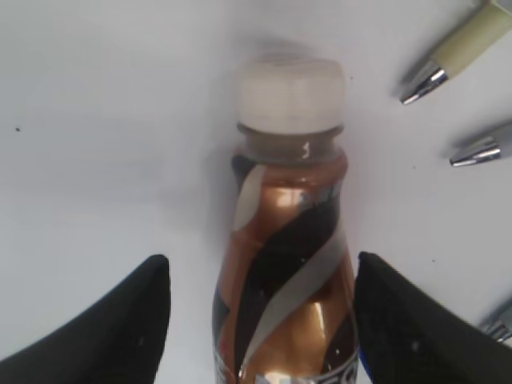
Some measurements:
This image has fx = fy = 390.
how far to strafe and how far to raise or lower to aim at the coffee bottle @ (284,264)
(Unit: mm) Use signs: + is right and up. (6, 4)
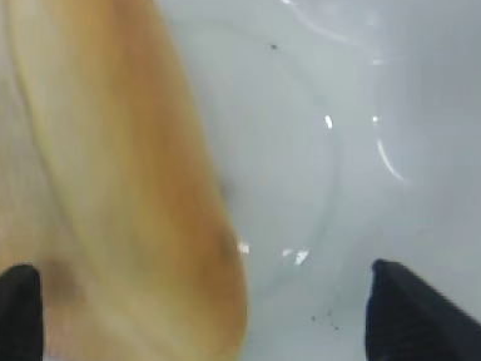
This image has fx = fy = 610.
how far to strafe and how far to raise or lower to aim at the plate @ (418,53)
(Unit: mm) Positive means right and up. (64, 33)
